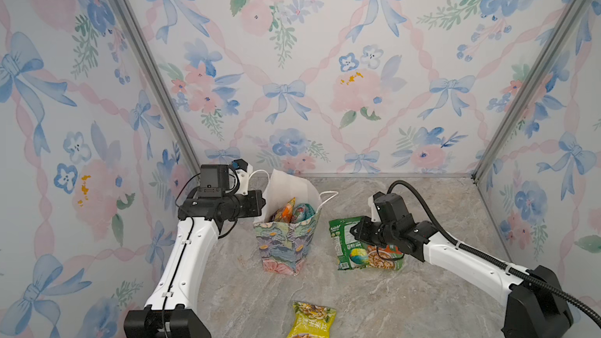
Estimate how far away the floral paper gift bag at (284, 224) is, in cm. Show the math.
Opposite edges: (272, 272), (297, 175)
Actual size ~ 32.7 cm
Apparent size = sqrt((297 - 272)**2 + (272 - 175)**2) = 100 px
Focal length ~ 290 px
Depth = focal length * actual size / apparent size = 290 * 32.7 / 100 = 94.8 cm
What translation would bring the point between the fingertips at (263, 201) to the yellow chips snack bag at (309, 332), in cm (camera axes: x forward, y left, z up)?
-2.2, -13.0, -36.3
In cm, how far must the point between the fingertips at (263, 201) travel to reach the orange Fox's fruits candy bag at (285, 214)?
9.1
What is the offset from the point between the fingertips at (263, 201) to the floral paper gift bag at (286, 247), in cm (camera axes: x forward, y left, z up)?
1.6, -6.1, -13.5
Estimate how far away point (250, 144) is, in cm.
115.0
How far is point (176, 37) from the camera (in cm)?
84.7
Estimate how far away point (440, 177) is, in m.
1.236
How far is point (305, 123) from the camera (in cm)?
107.8
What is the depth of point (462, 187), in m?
1.204
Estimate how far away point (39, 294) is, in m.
0.547
